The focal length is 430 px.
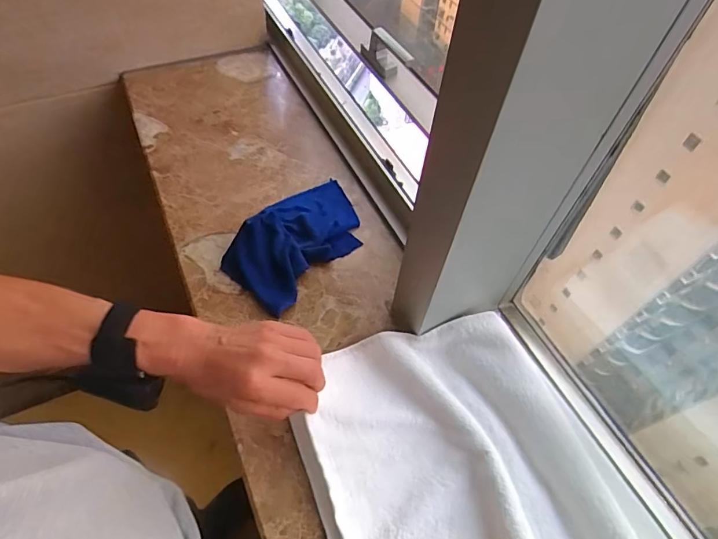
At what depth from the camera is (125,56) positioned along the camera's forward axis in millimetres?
729

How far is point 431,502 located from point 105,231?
2.570ft

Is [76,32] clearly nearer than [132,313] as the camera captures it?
No

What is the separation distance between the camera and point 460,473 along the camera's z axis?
42.4 centimetres

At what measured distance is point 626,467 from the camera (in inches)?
17.32

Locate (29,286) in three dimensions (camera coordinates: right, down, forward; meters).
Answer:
(-0.274, 0.014, 0.359)

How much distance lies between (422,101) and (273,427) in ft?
1.87

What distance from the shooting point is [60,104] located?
0.74m

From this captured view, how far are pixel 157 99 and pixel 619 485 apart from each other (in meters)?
0.82

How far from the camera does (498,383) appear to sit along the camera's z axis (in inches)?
18.40

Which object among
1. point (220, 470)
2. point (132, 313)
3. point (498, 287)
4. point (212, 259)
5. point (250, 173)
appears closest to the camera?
point (132, 313)

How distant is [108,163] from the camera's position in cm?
81.3

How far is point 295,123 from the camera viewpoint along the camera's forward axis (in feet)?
2.38

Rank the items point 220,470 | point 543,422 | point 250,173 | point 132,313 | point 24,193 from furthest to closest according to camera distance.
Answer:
1. point 220,470
2. point 24,193
3. point 250,173
4. point 543,422
5. point 132,313

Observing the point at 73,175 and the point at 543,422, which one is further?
the point at 73,175

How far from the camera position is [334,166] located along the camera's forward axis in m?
0.67

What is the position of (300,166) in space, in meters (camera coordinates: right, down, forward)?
(-0.091, -0.158, 0.665)

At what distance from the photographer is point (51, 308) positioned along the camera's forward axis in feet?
1.17

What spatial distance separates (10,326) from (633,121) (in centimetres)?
52.0

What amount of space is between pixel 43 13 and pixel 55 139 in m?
0.21

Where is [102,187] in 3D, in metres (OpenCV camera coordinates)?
(-0.492, -0.157, 0.828)

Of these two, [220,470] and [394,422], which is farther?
[220,470]

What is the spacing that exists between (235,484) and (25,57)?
1021mm
